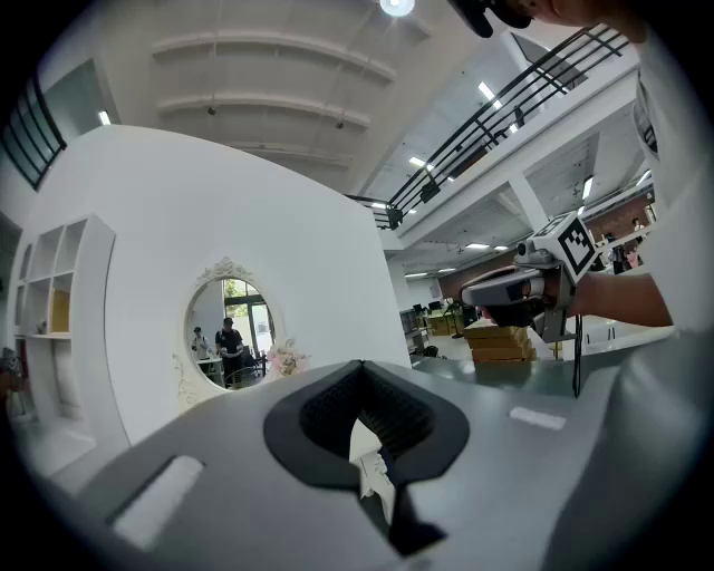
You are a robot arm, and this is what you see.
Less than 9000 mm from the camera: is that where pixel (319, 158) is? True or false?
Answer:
true
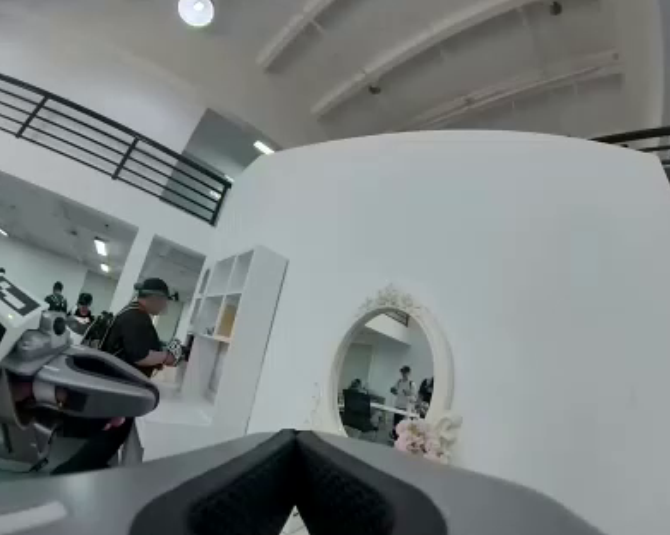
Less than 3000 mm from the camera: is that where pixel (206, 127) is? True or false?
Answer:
false
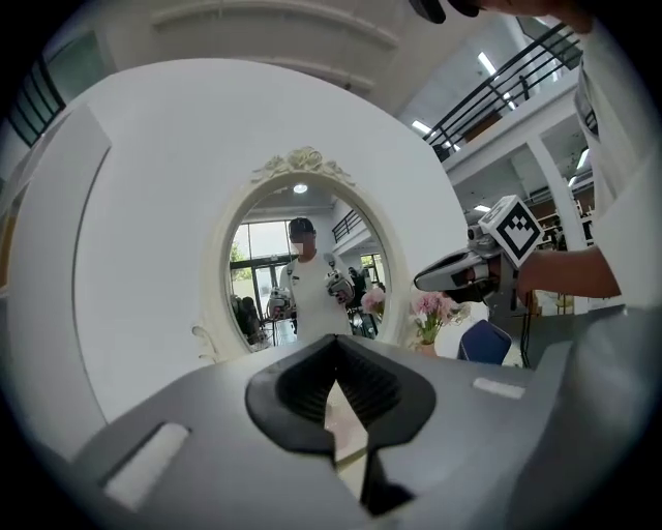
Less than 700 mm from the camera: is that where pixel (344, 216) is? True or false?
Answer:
true
